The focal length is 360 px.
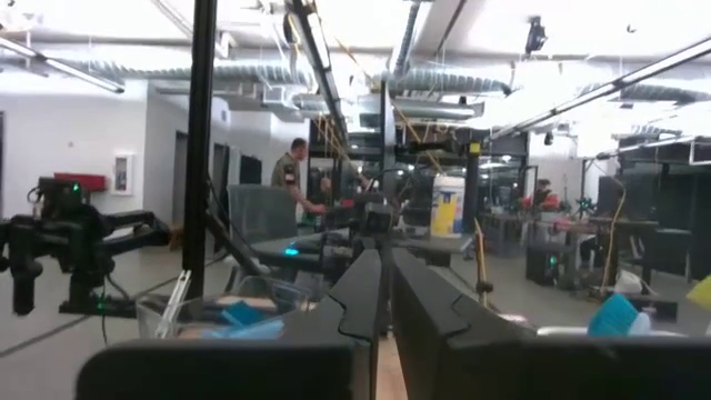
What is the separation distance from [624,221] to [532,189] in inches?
47.05

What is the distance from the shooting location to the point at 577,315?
358.6 centimetres

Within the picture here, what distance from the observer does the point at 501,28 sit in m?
3.68

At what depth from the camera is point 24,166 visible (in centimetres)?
482.8

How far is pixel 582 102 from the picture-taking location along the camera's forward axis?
4.24 m

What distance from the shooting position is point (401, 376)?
0.57m

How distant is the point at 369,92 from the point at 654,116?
3.60 m

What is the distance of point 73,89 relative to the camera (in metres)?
4.97

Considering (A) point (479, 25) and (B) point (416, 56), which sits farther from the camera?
(B) point (416, 56)

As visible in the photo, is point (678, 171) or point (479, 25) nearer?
point (479, 25)

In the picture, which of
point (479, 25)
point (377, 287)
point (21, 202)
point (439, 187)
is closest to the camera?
point (377, 287)

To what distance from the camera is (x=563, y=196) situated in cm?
482.2

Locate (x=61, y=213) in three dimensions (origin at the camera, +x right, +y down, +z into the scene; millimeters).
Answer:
(-585, 23, 717)

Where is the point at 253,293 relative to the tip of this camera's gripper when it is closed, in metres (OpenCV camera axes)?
(-0.217, 0.174, 0.644)

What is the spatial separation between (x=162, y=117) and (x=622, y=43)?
5997 millimetres

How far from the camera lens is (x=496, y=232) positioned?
209.18 inches

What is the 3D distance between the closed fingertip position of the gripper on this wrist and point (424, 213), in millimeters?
1290

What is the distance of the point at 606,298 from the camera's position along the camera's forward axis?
386.4 centimetres

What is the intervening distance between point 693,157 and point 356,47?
421.5 centimetres

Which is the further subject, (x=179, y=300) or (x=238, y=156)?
(x=238, y=156)

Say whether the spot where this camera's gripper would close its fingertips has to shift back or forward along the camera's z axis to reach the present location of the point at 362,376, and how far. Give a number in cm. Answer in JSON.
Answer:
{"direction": "back", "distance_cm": 7.1}

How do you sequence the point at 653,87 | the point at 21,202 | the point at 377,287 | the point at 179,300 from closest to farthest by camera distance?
the point at 377,287, the point at 179,300, the point at 653,87, the point at 21,202

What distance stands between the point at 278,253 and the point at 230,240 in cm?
51.2

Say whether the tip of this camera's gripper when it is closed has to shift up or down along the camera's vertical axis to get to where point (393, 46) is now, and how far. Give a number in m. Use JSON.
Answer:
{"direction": "up", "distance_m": 1.752}

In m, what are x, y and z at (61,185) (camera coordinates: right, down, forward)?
(-0.589, -0.035, 0.722)

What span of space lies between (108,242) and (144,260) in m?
4.41

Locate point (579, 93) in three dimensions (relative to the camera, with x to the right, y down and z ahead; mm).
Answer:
(2698, -1286, 4229)
